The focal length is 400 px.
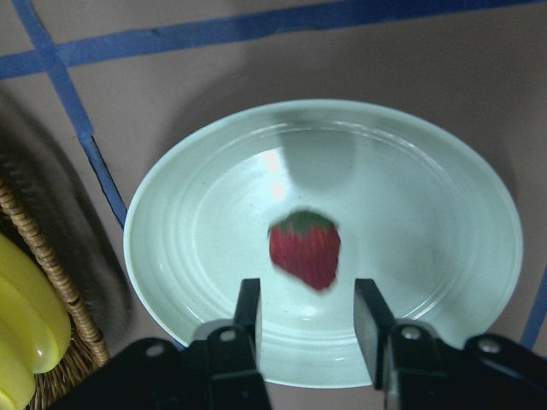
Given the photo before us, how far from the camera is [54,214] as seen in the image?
0.226 metres

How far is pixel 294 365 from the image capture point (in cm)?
26.5

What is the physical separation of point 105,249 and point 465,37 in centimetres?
21.7

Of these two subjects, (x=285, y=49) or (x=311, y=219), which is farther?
(x=311, y=219)

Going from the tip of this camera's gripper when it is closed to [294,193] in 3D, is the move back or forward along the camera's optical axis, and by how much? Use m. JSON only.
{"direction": "forward", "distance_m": 0.036}

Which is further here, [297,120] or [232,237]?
[232,237]

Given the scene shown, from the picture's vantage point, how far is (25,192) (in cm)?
21.8

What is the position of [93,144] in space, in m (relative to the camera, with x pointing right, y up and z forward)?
(-0.092, 0.029, 0.196)

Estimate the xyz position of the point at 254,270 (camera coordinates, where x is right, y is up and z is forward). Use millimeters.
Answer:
(-15, -38, 229)

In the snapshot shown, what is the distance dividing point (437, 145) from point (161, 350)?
0.126 m

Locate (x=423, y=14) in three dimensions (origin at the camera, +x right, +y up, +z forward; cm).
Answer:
(5.4, 7.1, 15.0)

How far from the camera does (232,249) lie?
0.723 feet

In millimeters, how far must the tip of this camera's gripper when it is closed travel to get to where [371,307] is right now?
35

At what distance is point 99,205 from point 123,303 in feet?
0.276

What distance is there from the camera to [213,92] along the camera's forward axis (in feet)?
0.573

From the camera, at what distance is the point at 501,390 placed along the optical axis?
0.094 metres

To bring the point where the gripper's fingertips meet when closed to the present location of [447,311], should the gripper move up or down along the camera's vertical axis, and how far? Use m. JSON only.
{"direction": "down", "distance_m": 0.022}

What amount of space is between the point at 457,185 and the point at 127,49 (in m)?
0.153

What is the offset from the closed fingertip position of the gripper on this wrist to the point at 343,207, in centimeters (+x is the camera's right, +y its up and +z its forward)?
(2.0, 3.7, 3.9)

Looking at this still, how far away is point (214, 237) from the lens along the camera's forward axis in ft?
0.708

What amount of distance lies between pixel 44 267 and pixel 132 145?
0.075 m

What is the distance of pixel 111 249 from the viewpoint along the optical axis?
23.9cm

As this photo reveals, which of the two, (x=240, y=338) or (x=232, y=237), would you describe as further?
(x=232, y=237)

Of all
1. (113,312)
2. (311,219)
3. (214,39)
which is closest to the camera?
(214,39)

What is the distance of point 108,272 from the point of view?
25.2cm

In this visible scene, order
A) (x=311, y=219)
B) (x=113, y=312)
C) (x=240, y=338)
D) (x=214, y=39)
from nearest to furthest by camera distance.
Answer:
(x=240, y=338)
(x=214, y=39)
(x=311, y=219)
(x=113, y=312)

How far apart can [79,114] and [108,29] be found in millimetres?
45
